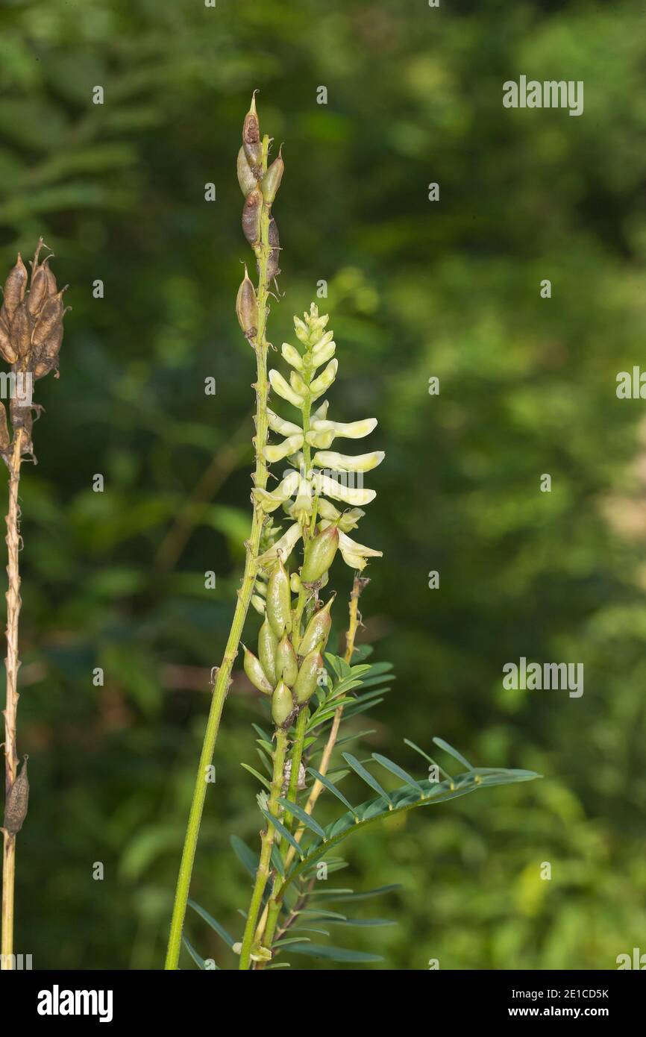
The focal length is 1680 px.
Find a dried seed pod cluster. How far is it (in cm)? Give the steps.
Location: (254, 212)
Opposite edges: (252, 339), (254, 95)
Size in pixels = sqrt((254 - 252)^2 + (339 - 95)^2) = 244 px
Physical size: about 10.5 cm
Distance = focal length * physical size / size in pixels = 1680 * 10.5 / 244 = 72.3 cm
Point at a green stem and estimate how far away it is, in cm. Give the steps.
Location: (239, 610)
Opposite edges: (171, 965), (265, 143)
Size in pixels = sqrt((265 - 171)^2 + (965 - 143)^2) = 827 px
Physical size: about 34.5 cm
Distance = focal length * physical size / size in pixels = 1680 * 34.5 / 827 = 70.1 cm
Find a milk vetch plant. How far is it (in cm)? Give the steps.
Location: (303, 627)
Opposite edges: (254, 104), (316, 956)
Size in pixels = sqrt((316 - 254)^2 + (956 - 104)^2) = 854 px
Physical size: about 38.0 cm
Distance = focal length * physical size / size in pixels = 1680 * 38.0 / 854 = 74.8 cm
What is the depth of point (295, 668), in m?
0.71
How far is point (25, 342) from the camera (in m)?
0.70
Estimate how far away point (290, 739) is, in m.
0.74
